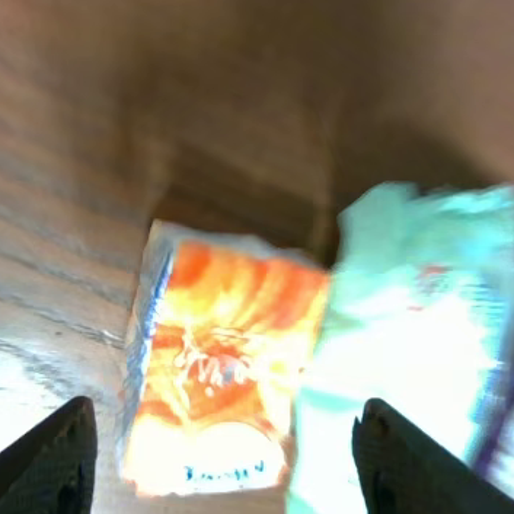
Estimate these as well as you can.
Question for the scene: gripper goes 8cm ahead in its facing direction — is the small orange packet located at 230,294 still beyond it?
no
